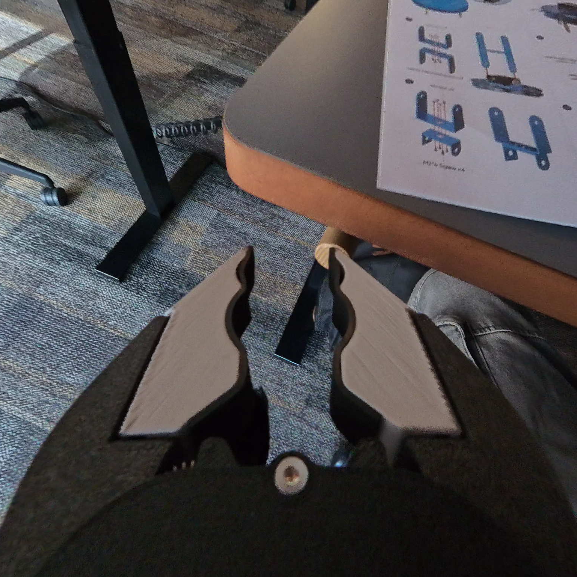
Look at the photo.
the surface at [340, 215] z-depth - 6.0 in
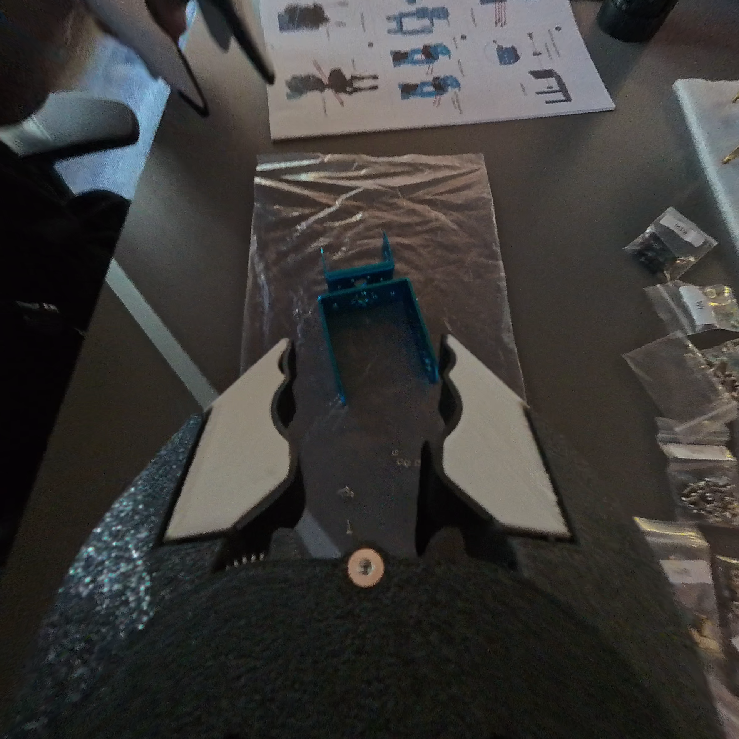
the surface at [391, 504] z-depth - 6.8 in
